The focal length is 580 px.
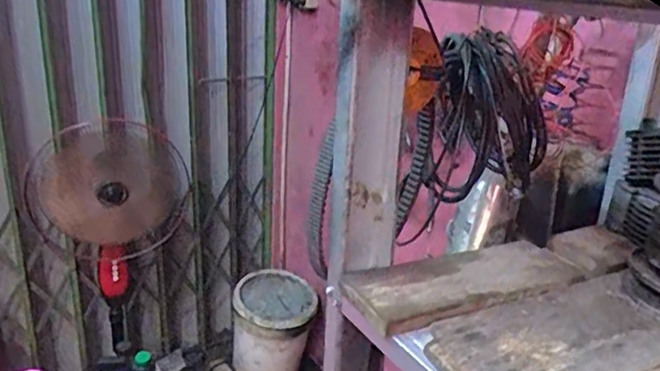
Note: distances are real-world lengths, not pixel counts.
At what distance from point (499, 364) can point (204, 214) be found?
153.3 centimetres

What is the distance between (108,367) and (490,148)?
1.442 m

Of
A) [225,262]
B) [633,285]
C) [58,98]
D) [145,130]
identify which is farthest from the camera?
[225,262]

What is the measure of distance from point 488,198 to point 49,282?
4.789 feet

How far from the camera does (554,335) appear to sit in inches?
24.13

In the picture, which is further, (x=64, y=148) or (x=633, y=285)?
(x=64, y=148)

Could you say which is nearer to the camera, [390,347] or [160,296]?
[390,347]

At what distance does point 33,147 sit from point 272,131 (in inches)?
31.81

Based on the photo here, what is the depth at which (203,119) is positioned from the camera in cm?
188.9

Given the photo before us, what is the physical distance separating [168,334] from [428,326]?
173.5 cm

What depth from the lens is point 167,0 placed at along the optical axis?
154.7 centimetres

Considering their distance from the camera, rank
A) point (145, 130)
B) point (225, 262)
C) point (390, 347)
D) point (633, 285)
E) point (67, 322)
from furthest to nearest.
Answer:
point (225, 262)
point (67, 322)
point (145, 130)
point (633, 285)
point (390, 347)

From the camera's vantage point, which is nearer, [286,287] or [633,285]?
[633,285]

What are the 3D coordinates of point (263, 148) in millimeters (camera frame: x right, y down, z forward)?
(-230, -128, 2021)

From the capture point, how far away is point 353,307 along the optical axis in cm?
66.2

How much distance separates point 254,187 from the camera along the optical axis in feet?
6.806

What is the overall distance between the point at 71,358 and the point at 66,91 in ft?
3.584

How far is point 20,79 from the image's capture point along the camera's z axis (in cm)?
110.6

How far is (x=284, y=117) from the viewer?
6.415 ft

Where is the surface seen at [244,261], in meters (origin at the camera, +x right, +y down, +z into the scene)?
(-0.321, 0.285, 2.181)

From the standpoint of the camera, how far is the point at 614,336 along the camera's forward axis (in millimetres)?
619

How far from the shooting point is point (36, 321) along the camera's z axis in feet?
6.295

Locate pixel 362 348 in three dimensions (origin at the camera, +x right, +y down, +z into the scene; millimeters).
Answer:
(41, 209, 743)
